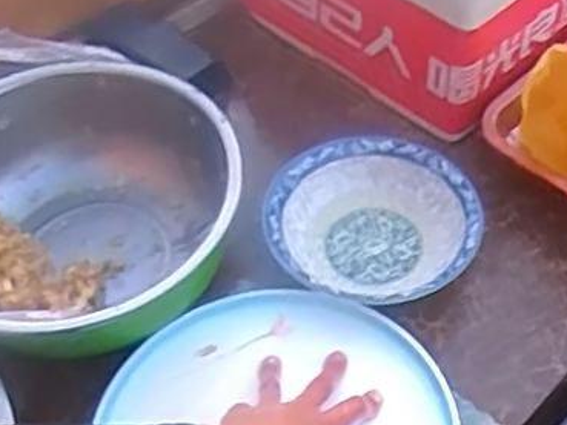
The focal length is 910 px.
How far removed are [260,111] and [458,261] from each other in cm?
31.1

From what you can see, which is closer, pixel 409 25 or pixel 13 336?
pixel 13 336

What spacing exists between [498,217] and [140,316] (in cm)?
33.4

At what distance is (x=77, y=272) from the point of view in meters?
0.763

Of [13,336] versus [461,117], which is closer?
[13,336]

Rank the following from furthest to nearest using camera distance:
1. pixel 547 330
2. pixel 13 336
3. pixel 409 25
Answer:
pixel 409 25
pixel 547 330
pixel 13 336

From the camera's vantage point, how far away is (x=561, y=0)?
0.870m

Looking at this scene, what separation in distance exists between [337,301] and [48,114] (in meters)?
0.304

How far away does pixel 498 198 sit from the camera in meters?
0.830

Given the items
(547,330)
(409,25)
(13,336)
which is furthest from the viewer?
(409,25)

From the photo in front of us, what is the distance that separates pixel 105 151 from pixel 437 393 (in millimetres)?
366

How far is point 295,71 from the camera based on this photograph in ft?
3.154

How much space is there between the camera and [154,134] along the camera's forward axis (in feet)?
2.695

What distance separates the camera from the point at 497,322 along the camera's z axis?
0.740 m

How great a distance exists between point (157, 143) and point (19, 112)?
115mm

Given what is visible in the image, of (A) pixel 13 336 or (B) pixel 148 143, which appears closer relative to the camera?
(A) pixel 13 336

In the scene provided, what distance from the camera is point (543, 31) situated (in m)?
0.872

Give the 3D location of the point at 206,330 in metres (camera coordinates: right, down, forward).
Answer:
(-0.059, 0.092, 0.715)

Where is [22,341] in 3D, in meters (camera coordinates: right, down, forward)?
(-0.181, 0.091, 0.653)

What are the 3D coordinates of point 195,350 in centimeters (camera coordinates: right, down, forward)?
(-6.7, 10.7, 71.2)

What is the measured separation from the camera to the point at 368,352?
69.7 cm

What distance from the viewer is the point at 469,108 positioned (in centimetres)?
85.0

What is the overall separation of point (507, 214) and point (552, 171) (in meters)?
0.063
